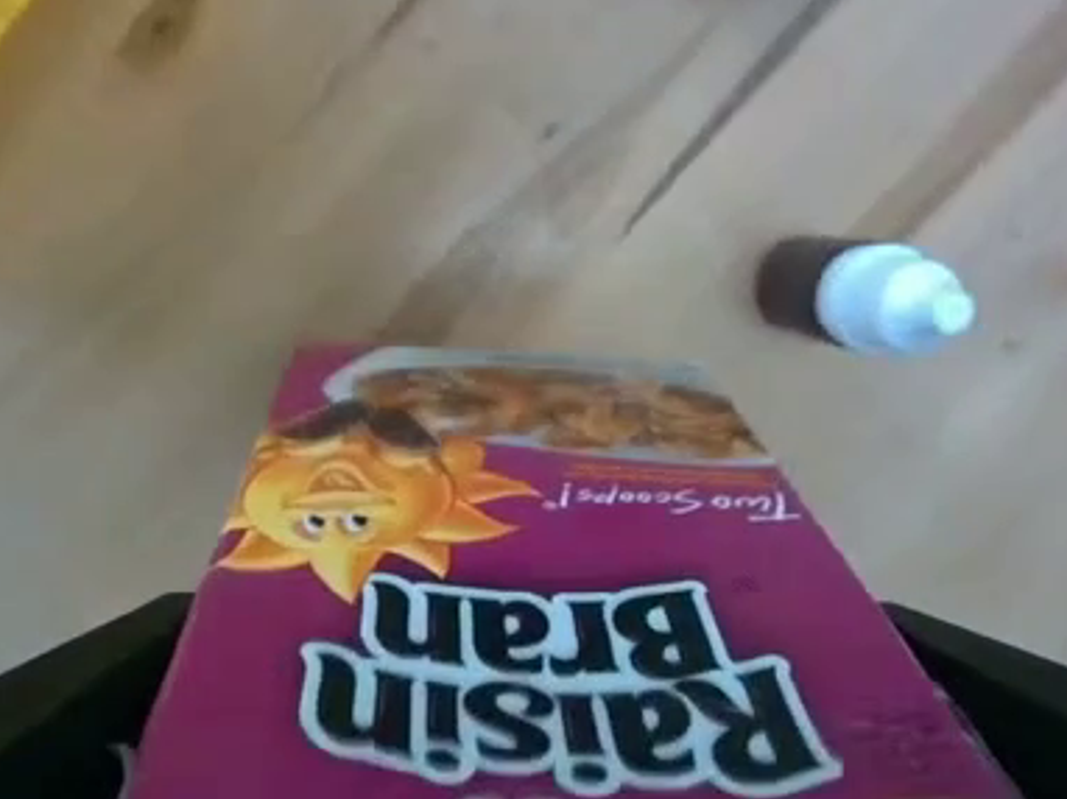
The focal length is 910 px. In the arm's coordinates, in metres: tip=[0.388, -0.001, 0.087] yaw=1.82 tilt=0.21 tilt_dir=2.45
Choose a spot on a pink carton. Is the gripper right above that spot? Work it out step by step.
Pink carton: at (557, 736)
Going straight down, the gripper lands at: (532, 636)
Offset right in the image ~ -0.006 m, after correcting for the viewing angle (in raw pixels, the point is right of the landing spot)
Offset up in the image ~ 0.004 m
Image right, in the arm's axes = (cos(yaw), sin(yaw)) = (cos(1.82), sin(1.82)) = (-0.247, 0.969)
Image up, in the arm's axes = (-sin(yaw), cos(yaw)) = (-0.969, -0.247)
Move = offset right * image right + offset up * image up = -0.006 * (-0.247, 0.969) + 0.004 * (-0.969, -0.247) = (-0.002, -0.007) m
Goal = tip + move = (0.388, -0.001) + (-0.002, -0.007) = (0.386, -0.008) m
Distance to move = sqrt((-0.002)**2 + (-0.007)**2) = 0.007 m
Lined up (within 0.02 m)? 0.007 < 0.02, so yes
